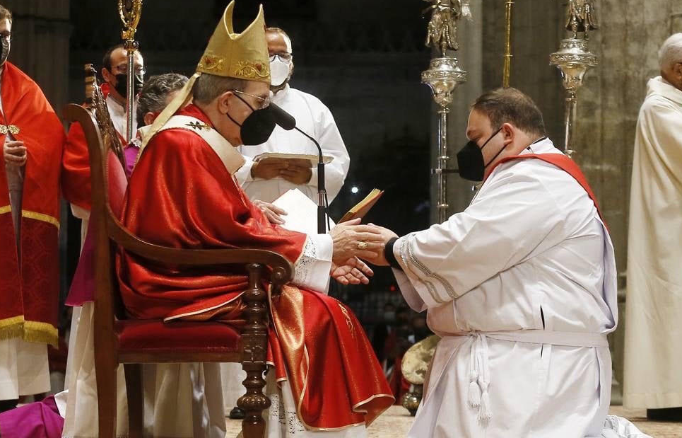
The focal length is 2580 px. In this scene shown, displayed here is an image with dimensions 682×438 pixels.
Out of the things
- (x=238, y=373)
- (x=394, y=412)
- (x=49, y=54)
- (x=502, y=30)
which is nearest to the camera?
(x=238, y=373)

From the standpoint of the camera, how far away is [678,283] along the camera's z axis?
12.7 m

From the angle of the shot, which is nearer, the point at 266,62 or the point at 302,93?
the point at 266,62

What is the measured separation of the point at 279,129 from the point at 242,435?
5.07 meters

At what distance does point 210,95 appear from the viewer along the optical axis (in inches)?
319

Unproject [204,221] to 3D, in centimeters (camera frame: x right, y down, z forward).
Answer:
(-40, 1, 753)

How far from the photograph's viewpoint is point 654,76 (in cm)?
1527

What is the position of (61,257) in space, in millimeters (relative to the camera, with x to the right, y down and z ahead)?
(-3921, 545, 36126)

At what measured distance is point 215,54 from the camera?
26.3 ft

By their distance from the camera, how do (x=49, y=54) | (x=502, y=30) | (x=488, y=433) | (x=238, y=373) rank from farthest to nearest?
(x=49, y=54), (x=502, y=30), (x=238, y=373), (x=488, y=433)

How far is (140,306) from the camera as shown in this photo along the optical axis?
7.51m

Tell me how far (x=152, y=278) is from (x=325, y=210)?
1154 mm

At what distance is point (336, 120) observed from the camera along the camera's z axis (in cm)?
4040

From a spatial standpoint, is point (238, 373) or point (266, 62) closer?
point (266, 62)

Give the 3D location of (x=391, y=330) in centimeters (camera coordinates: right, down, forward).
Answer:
(55, 122, 2823)

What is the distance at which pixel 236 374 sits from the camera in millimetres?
11842

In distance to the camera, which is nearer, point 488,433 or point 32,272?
point 488,433

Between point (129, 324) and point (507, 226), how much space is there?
1139 millimetres

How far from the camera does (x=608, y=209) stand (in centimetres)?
1551

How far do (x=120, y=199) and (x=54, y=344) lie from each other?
391cm

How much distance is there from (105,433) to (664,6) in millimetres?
8516

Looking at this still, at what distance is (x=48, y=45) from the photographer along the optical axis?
35.5 m

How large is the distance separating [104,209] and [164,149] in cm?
36
